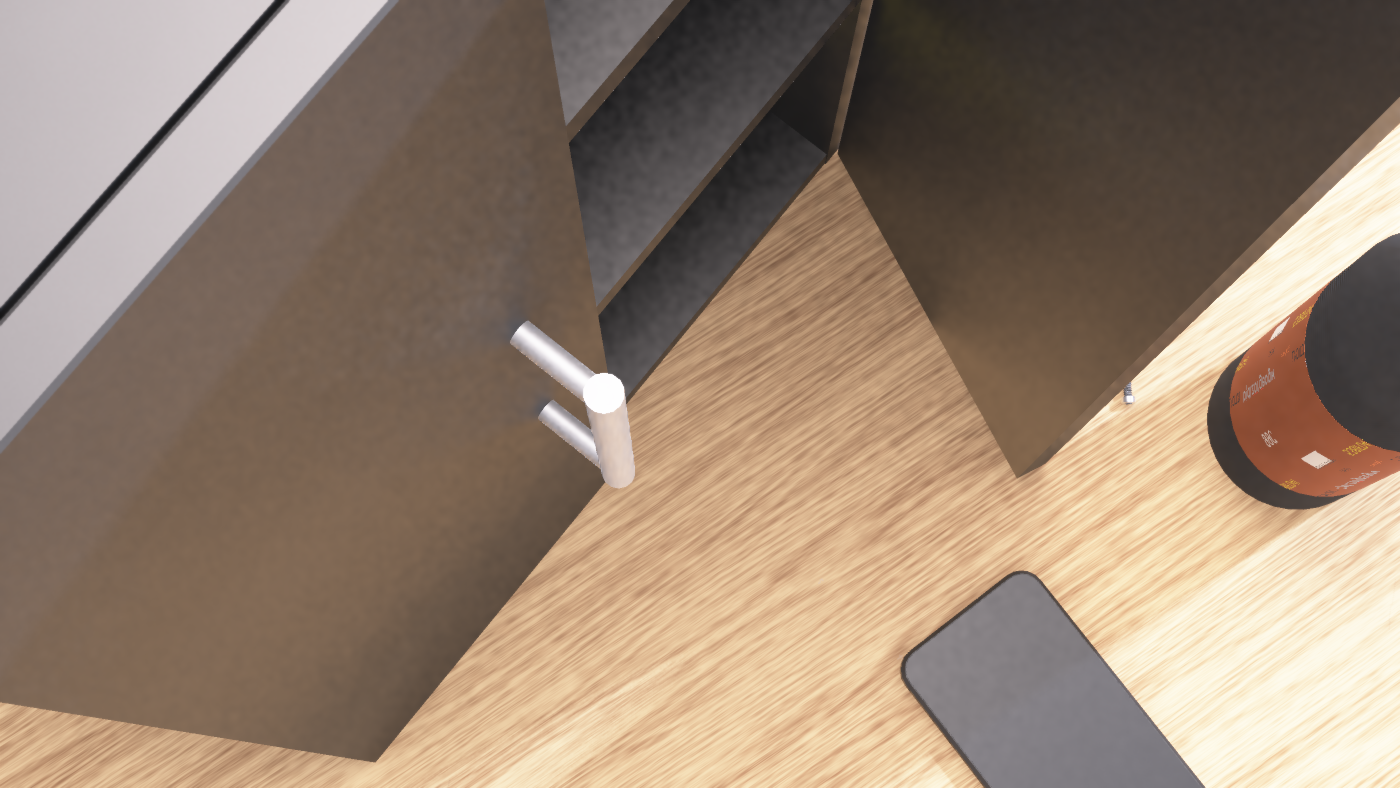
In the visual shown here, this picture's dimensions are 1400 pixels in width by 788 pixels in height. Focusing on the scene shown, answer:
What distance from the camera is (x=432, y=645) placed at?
819 millimetres

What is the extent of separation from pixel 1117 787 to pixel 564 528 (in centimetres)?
25.8

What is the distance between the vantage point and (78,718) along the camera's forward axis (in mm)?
908

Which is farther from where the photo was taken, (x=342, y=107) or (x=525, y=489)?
(x=525, y=489)

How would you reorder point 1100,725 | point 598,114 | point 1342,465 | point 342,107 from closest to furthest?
point 342,107 < point 598,114 < point 1342,465 < point 1100,725

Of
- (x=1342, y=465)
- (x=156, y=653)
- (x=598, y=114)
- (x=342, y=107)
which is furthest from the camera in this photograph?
(x=1342, y=465)

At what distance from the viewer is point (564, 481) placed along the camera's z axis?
82.5 centimetres

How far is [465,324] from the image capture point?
1.704 ft

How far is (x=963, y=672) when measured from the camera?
2.975ft

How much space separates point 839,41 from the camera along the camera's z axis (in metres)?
0.815

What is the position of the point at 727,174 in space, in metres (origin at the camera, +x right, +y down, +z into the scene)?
(0.012, -0.097, 0.943)

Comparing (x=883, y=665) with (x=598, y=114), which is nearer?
(x=598, y=114)

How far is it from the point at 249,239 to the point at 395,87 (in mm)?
37

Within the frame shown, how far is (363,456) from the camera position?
0.521m

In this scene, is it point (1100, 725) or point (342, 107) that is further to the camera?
point (1100, 725)

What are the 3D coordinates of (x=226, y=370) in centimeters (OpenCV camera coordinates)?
(-8.6, -0.4, 38.8)

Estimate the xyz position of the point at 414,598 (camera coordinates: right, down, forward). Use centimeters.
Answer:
(-9.6, 6.9, 71.6)

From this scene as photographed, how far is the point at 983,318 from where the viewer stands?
848 mm

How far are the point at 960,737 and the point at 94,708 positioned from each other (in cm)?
50.4

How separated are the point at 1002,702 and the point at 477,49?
577mm

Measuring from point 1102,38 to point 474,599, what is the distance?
1.207ft

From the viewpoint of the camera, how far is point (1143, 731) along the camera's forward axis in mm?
903

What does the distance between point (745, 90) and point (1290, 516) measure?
343 mm
